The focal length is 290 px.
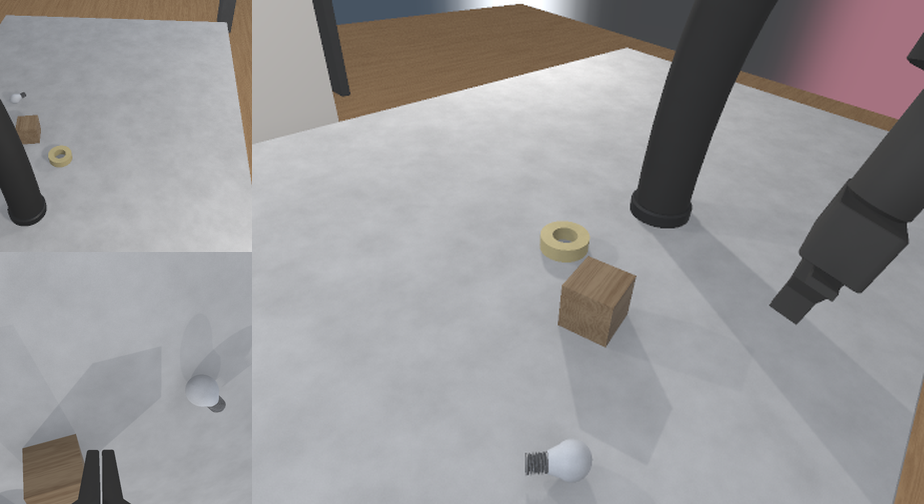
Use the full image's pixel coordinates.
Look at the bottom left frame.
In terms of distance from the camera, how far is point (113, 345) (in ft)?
0.811

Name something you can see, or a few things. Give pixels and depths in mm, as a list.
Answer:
- bulb (205,393): 276 mm
- cube (52,471): 268 mm

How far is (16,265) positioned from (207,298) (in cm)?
15.2

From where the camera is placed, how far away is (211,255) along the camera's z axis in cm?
22.4

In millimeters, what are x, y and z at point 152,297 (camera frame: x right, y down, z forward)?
(21, -63, 231)

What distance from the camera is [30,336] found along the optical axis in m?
0.218

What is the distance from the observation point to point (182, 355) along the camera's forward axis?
10.92 inches

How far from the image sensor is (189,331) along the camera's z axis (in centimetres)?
26.2

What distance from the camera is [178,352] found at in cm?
27.4

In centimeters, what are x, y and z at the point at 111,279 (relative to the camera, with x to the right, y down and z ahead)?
(-1.1, -7.2, 21.1)

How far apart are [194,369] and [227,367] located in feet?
0.123

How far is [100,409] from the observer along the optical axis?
28.9cm

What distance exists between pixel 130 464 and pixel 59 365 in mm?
180

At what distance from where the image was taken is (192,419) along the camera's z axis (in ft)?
1.127
